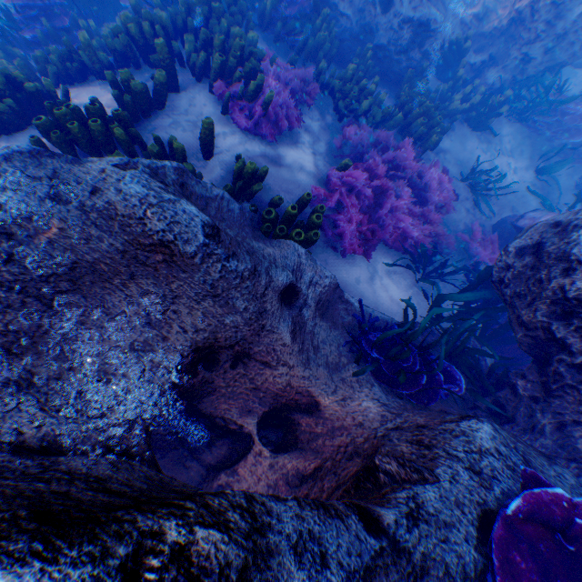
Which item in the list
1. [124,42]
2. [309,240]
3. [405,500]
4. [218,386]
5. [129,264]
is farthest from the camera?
[124,42]

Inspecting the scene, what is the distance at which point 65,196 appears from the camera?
6.93 feet

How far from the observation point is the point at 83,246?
216 cm

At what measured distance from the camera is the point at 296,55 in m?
6.55

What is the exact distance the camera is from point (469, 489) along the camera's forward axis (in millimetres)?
2062

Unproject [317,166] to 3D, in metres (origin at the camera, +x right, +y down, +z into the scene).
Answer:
(0.49, -2.25, 5.28)

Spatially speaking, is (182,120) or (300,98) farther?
(300,98)

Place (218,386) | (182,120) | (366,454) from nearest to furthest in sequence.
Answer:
1. (366,454)
2. (218,386)
3. (182,120)

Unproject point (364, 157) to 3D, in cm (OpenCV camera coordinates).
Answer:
(137, -249, 545)

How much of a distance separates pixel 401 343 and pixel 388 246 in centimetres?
233

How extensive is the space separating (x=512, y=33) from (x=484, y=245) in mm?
6060

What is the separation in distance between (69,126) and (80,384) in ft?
10.6

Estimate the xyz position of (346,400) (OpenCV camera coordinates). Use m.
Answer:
(0.61, 1.20, 3.19)

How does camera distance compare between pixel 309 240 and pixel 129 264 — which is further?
pixel 309 240

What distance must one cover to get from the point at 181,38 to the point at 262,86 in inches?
94.9

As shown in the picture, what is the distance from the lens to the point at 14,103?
4.06 m

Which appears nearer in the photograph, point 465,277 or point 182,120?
point 182,120

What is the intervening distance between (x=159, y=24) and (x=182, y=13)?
0.62m

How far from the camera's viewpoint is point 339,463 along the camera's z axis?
2682 mm

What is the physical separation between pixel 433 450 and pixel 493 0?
11.6 metres

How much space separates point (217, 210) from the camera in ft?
10.3

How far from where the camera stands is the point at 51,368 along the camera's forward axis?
2.04m

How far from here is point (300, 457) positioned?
2.94 metres
